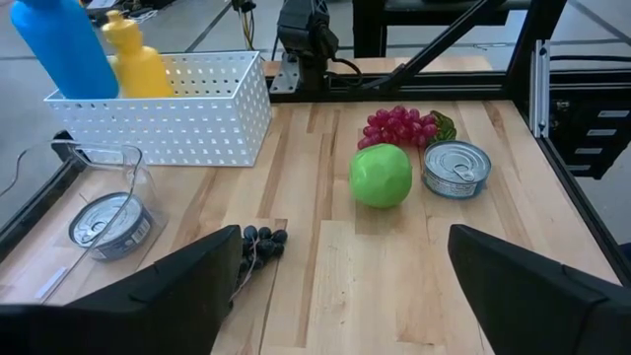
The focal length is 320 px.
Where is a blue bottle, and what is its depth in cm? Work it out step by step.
Position in the image: (51, 23)
Opposite edges: (42, 65), (92, 30)
Size in pixels = √((92 - 42)² + (65 - 30)²) = 61 px
True size ≈ 7.8 cm
Depth = focal length × true size / size in pixels = 320 × 7.8 / 61 = 40.9 cm
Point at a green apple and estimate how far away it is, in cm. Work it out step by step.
Position in the image: (380, 176)
Opposite edges: (380, 144), (380, 207)
Size in pixels = 207 - 144 = 63 px
True size ≈ 7.7 cm
Depth = focal length × true size / size in pixels = 320 × 7.7 / 63 = 39.1 cm
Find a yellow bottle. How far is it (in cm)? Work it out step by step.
Position in the image: (136, 64)
Opposite edges: (112, 64), (152, 48)
Size in pixels = √((152 - 112)² + (64 - 48)²) = 43 px
True size ≈ 6.4 cm
Depth = focal length × true size / size in pixels = 320 × 6.4 / 43 = 47.6 cm
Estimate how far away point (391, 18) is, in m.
0.822
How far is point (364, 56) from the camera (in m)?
0.921
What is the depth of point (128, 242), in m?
0.388
